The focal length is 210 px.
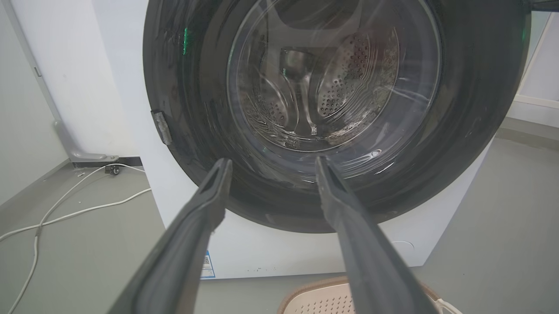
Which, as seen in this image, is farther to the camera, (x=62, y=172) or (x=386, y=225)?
(x=62, y=172)

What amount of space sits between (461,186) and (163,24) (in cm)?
56.5

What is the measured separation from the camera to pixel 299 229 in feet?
1.281

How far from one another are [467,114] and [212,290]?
2.098 ft

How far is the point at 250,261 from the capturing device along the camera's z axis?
491 mm

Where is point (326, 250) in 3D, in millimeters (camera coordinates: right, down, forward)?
(110, 229, 484)

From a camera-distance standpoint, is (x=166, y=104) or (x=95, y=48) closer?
(x=166, y=104)

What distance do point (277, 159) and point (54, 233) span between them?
850 mm

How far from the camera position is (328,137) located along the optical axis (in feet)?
1.355

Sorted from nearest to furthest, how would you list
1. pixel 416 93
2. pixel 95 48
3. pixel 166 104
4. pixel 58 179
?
pixel 166 104 < pixel 416 93 < pixel 95 48 < pixel 58 179

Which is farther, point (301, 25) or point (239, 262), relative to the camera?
point (239, 262)

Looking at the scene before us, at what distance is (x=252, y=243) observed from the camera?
18.05 inches

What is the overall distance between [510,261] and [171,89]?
95.2cm

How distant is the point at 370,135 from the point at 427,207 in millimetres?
204

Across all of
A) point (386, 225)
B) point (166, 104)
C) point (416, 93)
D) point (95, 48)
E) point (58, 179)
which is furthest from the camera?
point (58, 179)

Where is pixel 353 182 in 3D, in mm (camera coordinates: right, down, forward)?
(133, 56, 373)

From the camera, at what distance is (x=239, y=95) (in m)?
0.323

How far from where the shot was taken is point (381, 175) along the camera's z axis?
360 mm

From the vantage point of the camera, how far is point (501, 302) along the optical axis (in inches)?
18.97

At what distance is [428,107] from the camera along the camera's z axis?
0.320 m

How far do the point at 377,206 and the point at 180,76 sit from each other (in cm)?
36.3

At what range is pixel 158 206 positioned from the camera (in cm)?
39.7

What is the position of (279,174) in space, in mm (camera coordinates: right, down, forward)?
(3, 41, 376)
